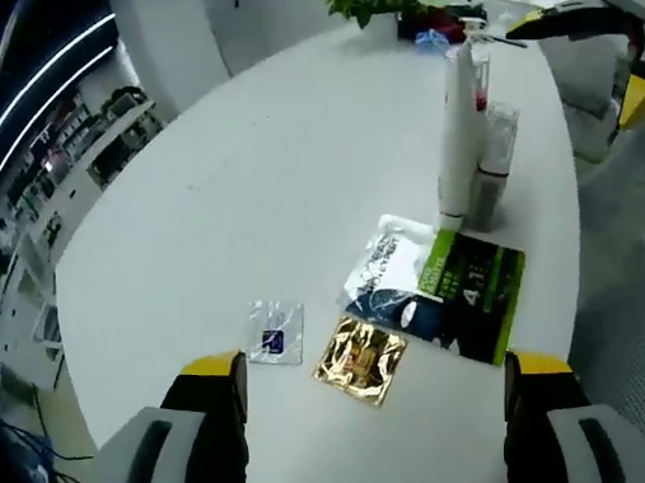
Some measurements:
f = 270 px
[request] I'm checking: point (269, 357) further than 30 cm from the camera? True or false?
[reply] false
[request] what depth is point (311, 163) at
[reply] 39.0 cm
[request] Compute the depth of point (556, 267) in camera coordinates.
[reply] 19.3 cm
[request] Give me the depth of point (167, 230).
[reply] 40.9 cm
